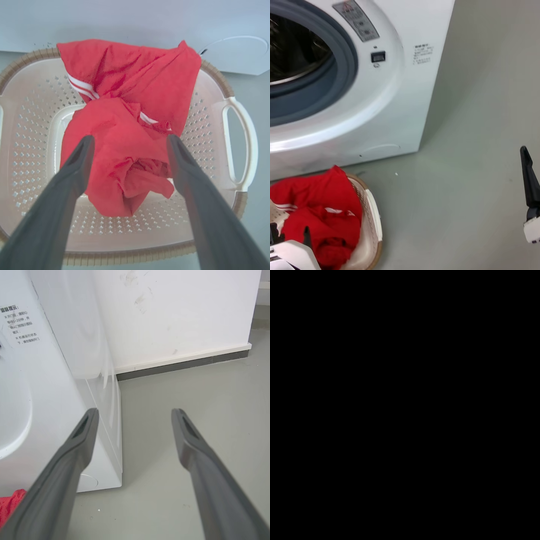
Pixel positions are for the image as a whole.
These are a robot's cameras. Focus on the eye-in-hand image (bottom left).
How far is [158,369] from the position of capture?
97.3 cm

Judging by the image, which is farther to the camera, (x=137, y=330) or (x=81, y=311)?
(x=137, y=330)

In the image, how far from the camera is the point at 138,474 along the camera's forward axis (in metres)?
0.58

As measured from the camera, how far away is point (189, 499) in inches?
19.57

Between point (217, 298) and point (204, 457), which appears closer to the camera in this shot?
point (204, 457)

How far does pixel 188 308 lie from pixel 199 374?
0.30m

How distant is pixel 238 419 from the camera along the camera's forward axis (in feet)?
2.17

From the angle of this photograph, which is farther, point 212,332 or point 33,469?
point 212,332

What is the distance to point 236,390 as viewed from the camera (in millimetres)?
780

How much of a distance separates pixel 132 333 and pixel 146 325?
0.07m

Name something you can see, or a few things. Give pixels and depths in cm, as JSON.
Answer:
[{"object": "dark skirting", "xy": [185, 363], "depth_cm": 94.9}]

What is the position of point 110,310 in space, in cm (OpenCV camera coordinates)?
(-10.4, -39.8, 77.3)

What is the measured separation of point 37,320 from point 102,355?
36.0 cm

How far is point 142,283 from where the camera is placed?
2.330ft

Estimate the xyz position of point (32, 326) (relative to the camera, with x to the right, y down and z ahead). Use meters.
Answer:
(-0.129, -0.100, 0.229)

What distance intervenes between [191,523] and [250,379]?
650 mm

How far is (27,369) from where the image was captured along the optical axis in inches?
10.50

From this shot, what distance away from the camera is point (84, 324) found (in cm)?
42.3
